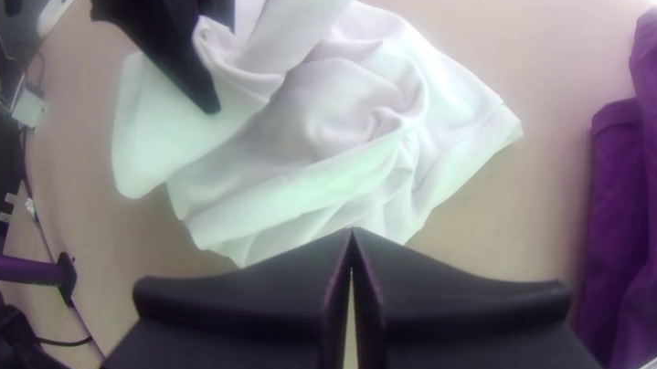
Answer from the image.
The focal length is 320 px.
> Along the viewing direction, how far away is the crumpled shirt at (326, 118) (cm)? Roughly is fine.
14cm
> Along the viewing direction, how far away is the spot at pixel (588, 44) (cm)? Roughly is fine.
20cm
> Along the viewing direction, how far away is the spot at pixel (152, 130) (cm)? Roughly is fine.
13cm
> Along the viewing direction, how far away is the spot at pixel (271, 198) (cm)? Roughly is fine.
15cm
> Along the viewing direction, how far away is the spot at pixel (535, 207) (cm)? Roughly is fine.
19cm
